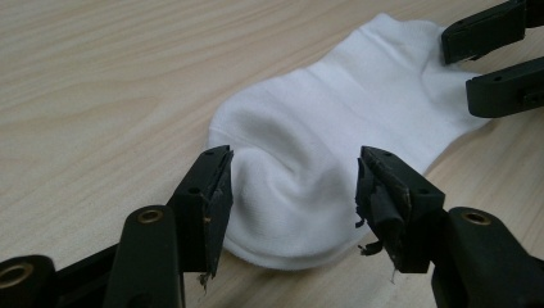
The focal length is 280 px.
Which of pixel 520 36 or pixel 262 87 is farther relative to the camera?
pixel 520 36

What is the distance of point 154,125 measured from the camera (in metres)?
0.130

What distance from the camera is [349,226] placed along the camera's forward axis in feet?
0.320

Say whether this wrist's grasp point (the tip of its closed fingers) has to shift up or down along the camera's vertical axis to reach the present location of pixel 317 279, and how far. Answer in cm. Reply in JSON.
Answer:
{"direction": "down", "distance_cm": 4.0}

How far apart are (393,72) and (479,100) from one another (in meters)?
0.045

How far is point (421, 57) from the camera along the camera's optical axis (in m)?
0.167

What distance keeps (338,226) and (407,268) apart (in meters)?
0.028

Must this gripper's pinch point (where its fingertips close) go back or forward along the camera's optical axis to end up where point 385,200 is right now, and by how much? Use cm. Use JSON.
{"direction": "back", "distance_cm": 3.6}

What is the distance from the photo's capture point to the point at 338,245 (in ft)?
0.346

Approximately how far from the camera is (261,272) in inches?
4.12

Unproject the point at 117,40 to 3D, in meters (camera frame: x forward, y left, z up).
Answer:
(0.153, 0.086, 0.063)

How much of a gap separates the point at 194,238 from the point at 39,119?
4.12 inches

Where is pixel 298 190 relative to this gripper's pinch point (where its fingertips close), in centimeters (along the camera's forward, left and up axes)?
(-1.4, 0.0, -0.6)

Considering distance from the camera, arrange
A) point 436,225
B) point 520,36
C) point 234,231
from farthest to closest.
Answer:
point 520,36, point 234,231, point 436,225

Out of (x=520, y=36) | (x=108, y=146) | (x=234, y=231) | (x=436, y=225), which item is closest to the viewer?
(x=436, y=225)

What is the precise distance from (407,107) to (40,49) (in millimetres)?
194

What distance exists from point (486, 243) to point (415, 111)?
10.7 cm

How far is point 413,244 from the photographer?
7.0cm

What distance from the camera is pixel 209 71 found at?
0.501 feet

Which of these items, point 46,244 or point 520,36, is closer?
point 46,244

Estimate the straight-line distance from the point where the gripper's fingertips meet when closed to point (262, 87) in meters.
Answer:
0.043

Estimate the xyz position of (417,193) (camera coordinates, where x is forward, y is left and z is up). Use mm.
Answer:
(68, -35, -9)

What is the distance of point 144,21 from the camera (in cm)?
16.5

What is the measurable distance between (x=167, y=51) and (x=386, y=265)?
0.153 meters

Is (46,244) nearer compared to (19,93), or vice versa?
(46,244)

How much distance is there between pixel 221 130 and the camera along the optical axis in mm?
110

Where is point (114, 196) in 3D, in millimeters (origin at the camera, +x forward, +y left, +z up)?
(110, 63, -17)
